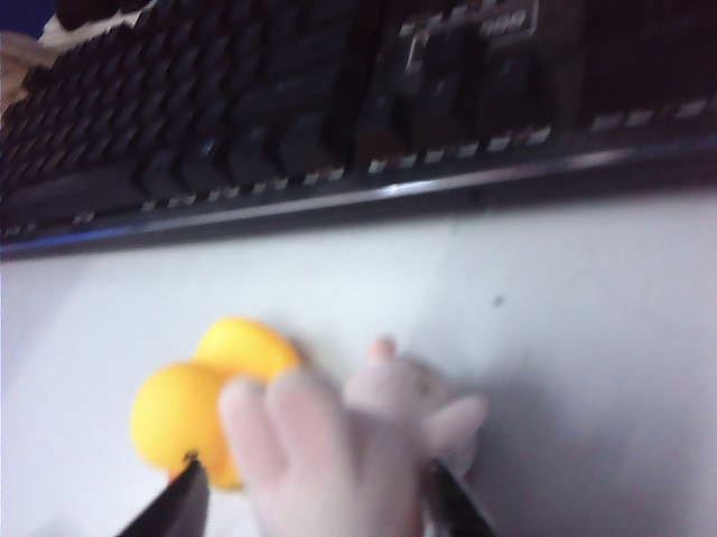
1. If the hand keeps moving straight where it points, how far until the fingertips are level with the yellow duck at 185,420? Use inches. Number only.
1.0
2. Please tell me if, in the camera image, the end effector must shift up or down to be aimed at the keyboard at 280,124.
up
3. what's the in-plane offset to the different-coloured doll at 360,442 from the tool tip's line
Use inches. Number only. Use signs: + is right and up.
[0.3, 0.4]
4. Where does the yellow duck at 185,420 sit laterally compared with the fingertips? Use inches. Number only. Use signs: + is right.
-1.4
